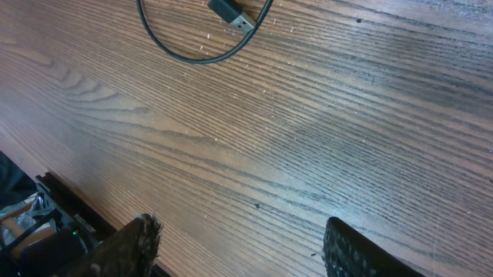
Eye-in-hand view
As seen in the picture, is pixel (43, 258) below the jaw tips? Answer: yes
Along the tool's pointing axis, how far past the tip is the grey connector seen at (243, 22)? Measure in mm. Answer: 105 millimeters
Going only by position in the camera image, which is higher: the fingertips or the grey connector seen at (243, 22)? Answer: the grey connector seen at (243, 22)
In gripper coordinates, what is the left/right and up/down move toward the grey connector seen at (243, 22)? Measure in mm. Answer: left: 1 millimeter, up: 72 millimeters
